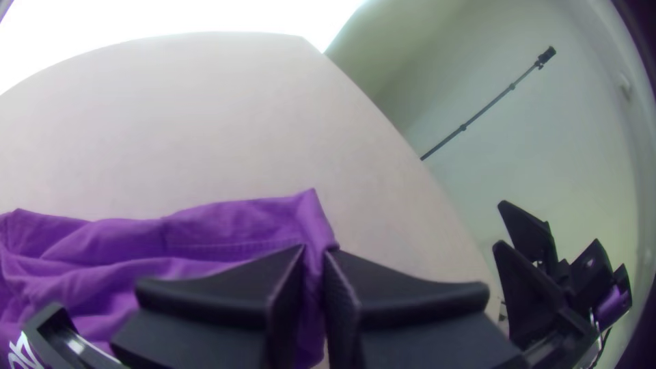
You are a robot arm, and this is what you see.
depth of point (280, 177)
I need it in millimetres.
225 mm.

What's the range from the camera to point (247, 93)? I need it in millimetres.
264 mm.

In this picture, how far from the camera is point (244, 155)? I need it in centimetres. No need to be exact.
22 cm.

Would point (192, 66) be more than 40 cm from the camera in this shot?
No.

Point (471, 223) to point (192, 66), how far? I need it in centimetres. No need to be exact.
172 cm.

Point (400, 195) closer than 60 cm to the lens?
Yes.

